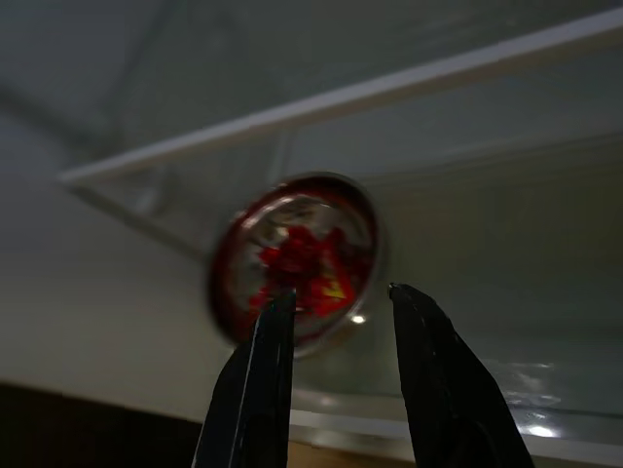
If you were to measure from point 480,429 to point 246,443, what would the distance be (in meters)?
0.038

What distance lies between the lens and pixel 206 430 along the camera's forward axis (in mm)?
66

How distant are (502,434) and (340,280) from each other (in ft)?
0.867

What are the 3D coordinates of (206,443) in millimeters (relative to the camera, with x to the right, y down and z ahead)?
(-17, 35, 64)

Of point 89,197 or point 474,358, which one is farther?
point 89,197

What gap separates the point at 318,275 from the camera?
341 mm

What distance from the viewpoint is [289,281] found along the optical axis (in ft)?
1.173

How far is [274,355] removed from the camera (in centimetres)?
7.8

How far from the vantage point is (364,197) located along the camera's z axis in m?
0.349

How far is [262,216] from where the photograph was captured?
1.344 feet

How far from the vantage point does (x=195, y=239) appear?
0.398m

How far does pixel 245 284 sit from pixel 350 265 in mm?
114

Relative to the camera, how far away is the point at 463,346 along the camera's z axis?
0.080 metres

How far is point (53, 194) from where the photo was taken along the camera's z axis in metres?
0.289

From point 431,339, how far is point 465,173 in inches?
15.40

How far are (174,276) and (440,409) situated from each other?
0.342 m

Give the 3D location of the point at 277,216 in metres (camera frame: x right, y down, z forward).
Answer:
(-0.035, -0.012, 0.400)

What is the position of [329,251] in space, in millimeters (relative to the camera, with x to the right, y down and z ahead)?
(15, 19, 349)

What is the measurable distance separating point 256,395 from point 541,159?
1.384 ft
